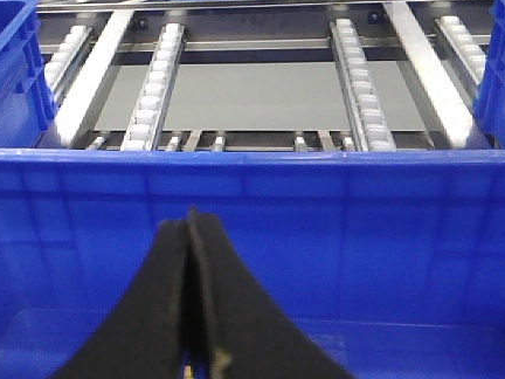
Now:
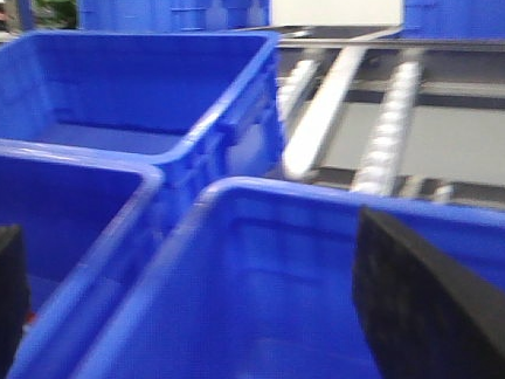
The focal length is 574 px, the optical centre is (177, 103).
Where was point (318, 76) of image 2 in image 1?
[92, 41]
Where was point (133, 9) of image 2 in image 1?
out of view
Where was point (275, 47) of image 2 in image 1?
[36, 12]
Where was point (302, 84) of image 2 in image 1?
[75, 50]
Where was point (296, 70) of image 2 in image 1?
[69, 36]
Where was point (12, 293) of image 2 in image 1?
on the gripper
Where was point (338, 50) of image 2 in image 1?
[109, 14]
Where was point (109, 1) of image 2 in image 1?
out of view
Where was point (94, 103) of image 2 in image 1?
out of view
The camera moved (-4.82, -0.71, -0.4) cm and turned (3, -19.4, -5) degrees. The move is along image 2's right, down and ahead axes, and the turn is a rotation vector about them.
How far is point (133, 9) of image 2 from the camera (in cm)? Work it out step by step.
Match in image 1: out of view, so can't triangulate
Estimated depth ≈ 170.9 cm
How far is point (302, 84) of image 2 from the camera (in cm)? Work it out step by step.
Match in image 1: (75, 50)
Lens distortion: small
Without the rotation = (75, 50) rotated by (-3, 19.4, 5) degrees = (275, 80)
Disparity in x = 275 - 302 = -27 px
Pixels from centre = 275 - 177 = 98 px
Depth = (focal length · move right - pixels from centre · move ahead) / disparity = (574 · (-4.82) - 98 · (-0.4)) / (-27) = (-2766.68 - (-39.2)) / (-27) = -2727.48 / (-27) = 101.0 cm
